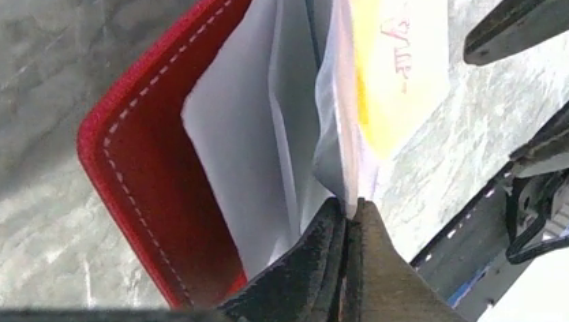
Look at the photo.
Comparing the point at (19, 295) with the point at (337, 180), the nearer to the camera is the point at (337, 180).
The additional distance from the camera to the point at (120, 67), beyond the point at (527, 156), is 0.035 m.
The distance from the point at (337, 180) to the point at (120, 67) is 0.067 m.
Relative to the camera, the point at (266, 210) sits at a depth of 0.124 m.
The point at (266, 210) lies at a distance from the point at (42, 52) of about 0.064 m.
